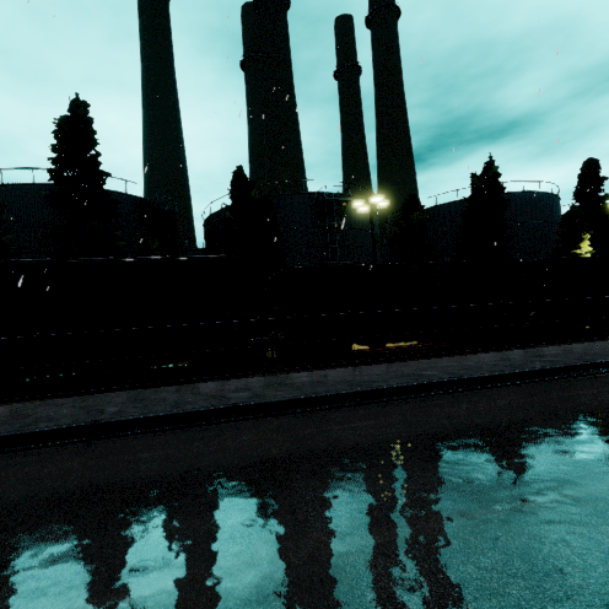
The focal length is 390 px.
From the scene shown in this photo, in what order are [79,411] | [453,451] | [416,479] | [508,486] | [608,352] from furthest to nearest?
1. [608,352]
2. [79,411]
3. [453,451]
4. [416,479]
5. [508,486]

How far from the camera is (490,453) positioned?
5.47 m

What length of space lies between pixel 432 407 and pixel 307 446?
11.8ft

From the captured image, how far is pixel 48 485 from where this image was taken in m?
5.07

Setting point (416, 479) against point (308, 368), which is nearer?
point (416, 479)

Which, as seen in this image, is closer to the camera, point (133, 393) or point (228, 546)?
point (228, 546)

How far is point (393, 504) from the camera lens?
4.07 meters

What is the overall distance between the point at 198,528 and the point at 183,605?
1118mm

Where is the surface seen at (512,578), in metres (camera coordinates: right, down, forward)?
(1.47, 1.97, 2.81)

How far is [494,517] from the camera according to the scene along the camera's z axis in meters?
3.71

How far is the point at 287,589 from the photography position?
2.75m

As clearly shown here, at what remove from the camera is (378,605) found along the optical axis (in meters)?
2.57

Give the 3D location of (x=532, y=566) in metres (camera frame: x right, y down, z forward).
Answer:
(1.68, 1.96, 2.95)

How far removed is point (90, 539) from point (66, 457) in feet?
11.4

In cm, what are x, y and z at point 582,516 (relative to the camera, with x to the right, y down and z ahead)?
(251, 194, 367)

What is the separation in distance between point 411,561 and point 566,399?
7201 mm

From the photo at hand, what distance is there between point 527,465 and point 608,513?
1.26m

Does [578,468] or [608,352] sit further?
[608,352]

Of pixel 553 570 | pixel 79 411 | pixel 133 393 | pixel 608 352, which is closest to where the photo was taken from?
pixel 553 570

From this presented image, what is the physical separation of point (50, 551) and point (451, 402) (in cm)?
799

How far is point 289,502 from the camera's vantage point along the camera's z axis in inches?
165

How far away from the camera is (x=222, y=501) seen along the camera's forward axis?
4.30 meters

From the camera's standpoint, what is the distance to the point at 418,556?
3.12 metres
